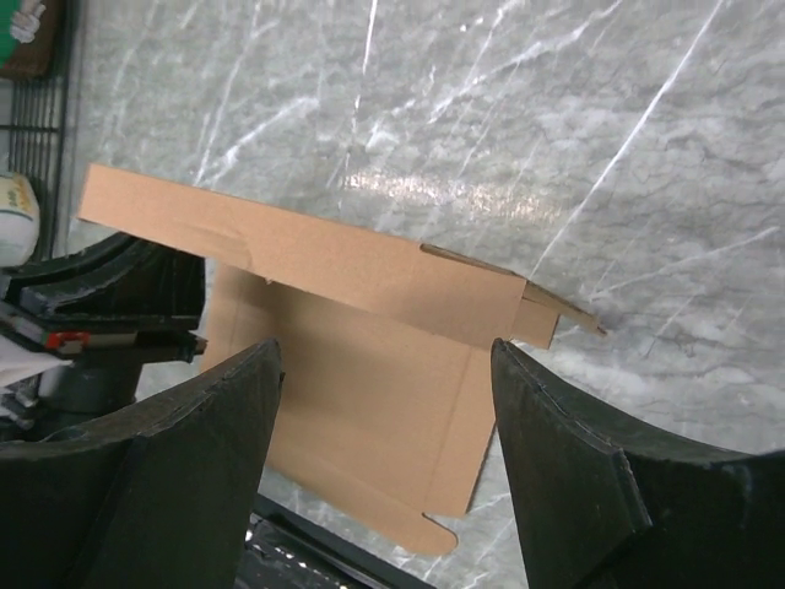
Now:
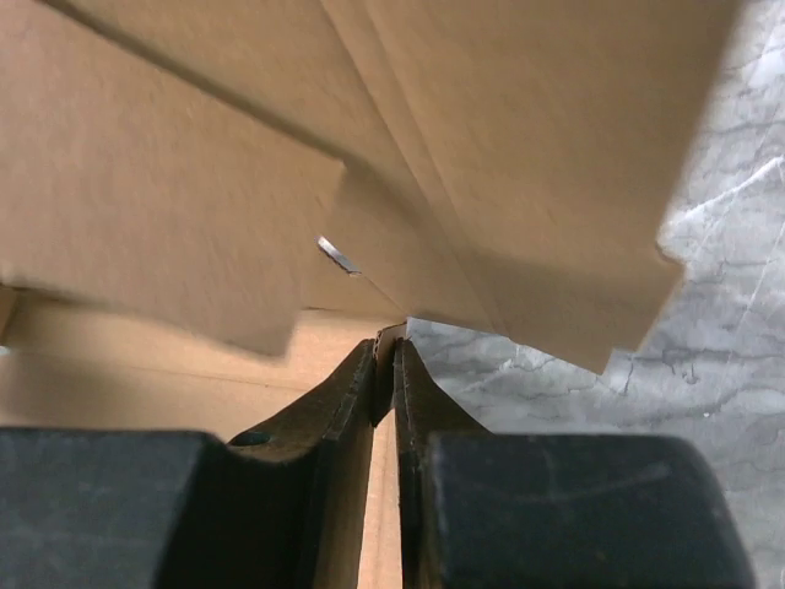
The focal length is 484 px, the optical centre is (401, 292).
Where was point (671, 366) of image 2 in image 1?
[679, 345]
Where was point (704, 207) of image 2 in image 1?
[720, 251]
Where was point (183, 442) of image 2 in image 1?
on the gripper
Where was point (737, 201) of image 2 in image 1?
[743, 250]
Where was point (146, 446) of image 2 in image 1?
on the gripper
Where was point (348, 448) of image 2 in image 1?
on the gripper
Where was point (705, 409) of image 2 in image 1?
[695, 373]
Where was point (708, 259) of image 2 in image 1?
[716, 283]
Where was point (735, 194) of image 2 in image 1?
[742, 246]
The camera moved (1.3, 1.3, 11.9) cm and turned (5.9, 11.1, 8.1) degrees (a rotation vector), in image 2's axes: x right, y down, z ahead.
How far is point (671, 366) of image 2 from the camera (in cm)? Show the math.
In image 1: (679, 345)
Lens distortion: small
Corrected for the turn = (679, 345) rotated by (-5.9, -11.1, -8.1) degrees = (576, 359)
Shift in x = 576 − 671 = -95 px
Pixels from centre = 576 − 401 = 175 px
Depth = (focal length × move right − pixels from centre × move ahead) / shift = (484 × 1.3 − 175 × 11.9) / (-95) = (629.2 − 2082.5) / (-95) = -1453.3 / (-95) = 15.3 cm
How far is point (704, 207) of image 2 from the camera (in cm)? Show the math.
In image 1: (720, 251)
Lens distortion: small
Corrected for the turn = (720, 251) rotated by (-5.9, -11.1, -8.1) degrees = (593, 269)
Shift in x = 593 − 704 = -111 px
Pixels from centre = 593 − 401 = 192 px
Depth = (focal length × move right − pixels from centre × move ahead) / shift = (484 × 1.3 − 192 × 11.9) / (-111) = (629.2 − 2284.8) / (-111) = -1655.6 / (-111) = 14.9 cm
